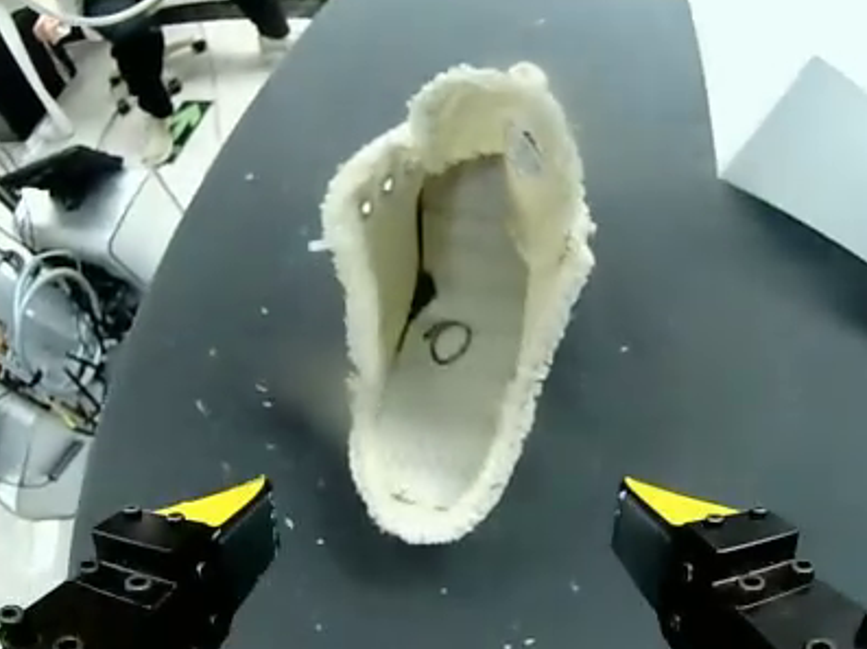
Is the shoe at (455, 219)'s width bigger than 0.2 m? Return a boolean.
false
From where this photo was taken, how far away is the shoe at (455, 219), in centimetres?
It's roughly 25.8 cm from the lens.
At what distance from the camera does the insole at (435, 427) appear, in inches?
I'd say 8.5 in.
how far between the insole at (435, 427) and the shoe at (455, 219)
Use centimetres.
Somewhere around 11.7 cm.
